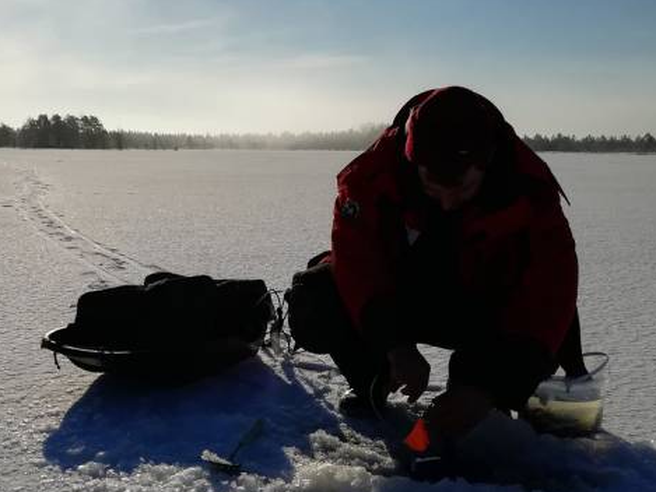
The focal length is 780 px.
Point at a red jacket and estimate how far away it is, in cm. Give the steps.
Pixel: (463, 243)
Edges: (334, 215), (575, 269)
Size in pixels = √((575 - 334)² + (269 - 215)²) = 247 px
Real size ≈ 60.5 cm
Distance = focal length · real size / size in pixels = 780 · 60.5 / 247 = 191.1 cm
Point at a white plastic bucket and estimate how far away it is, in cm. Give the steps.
Pixel: (571, 400)
Edges: (537, 429), (607, 368)
Size in pixels = √((607 - 537)² + (429 - 368)²) = 93 px
Real size ≈ 24.8 cm
Distance = focal length · real size / size in pixels = 780 · 24.8 / 93 = 208.0 cm
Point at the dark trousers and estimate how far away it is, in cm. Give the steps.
Pixel: (427, 329)
Edges: (290, 309), (581, 371)
Size in pixels = √((581 - 290)² + (371 - 309)²) = 298 px
Real size ≈ 79.6 cm
Distance = focal length · real size / size in pixels = 780 · 79.6 / 298 = 208.3 cm
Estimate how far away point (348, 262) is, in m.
2.007
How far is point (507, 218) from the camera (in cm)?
184.5
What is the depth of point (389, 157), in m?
2.024
